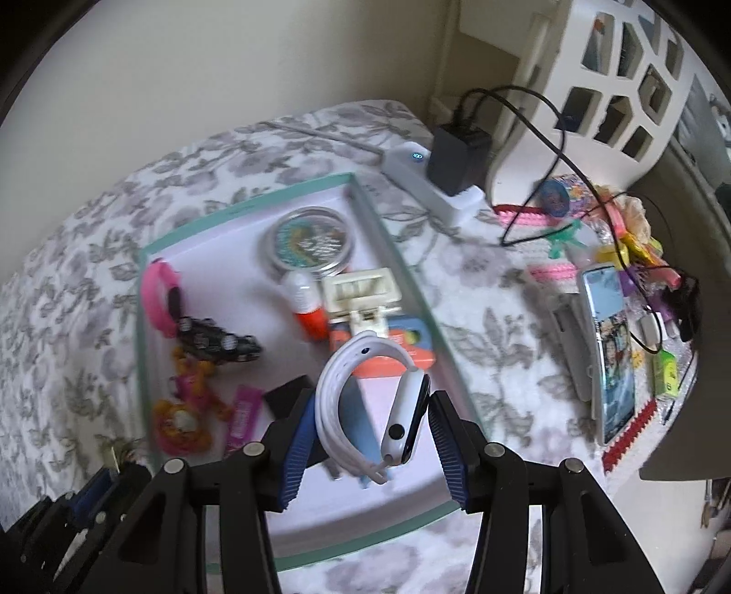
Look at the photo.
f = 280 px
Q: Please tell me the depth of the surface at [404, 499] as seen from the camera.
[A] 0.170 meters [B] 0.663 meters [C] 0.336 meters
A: [A]
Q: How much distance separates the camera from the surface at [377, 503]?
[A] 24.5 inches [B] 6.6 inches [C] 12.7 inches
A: [B]
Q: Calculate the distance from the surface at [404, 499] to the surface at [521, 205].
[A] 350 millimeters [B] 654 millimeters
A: [A]
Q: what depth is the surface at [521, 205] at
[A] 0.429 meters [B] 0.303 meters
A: [B]
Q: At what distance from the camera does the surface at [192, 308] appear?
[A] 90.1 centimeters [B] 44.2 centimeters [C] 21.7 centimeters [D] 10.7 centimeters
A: [C]
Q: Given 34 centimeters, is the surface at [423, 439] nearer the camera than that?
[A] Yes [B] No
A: [A]
